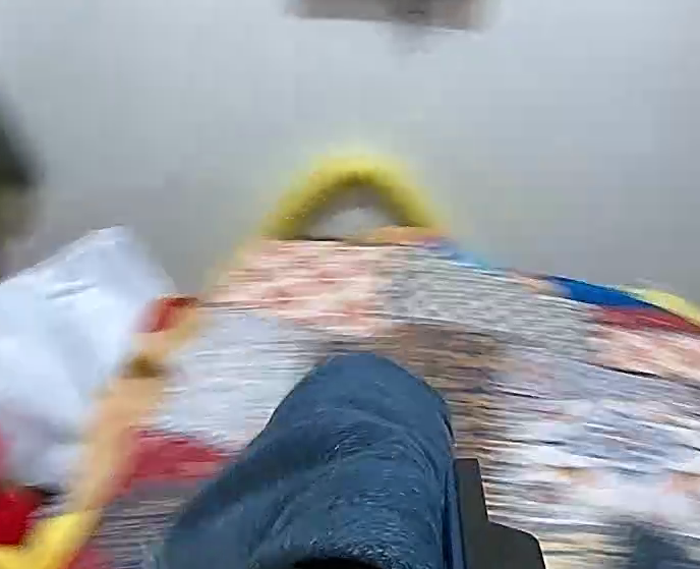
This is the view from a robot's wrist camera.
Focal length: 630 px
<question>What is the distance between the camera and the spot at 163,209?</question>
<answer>about 5 ft</answer>
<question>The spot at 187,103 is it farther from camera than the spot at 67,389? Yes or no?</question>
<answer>yes</answer>
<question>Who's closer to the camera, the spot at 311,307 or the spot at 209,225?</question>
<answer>the spot at 311,307</answer>
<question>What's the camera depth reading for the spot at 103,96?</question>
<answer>about 5 ft</answer>
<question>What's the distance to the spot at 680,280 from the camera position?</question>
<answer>about 5 ft</answer>
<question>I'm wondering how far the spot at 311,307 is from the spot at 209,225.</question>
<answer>about 3 ft</answer>
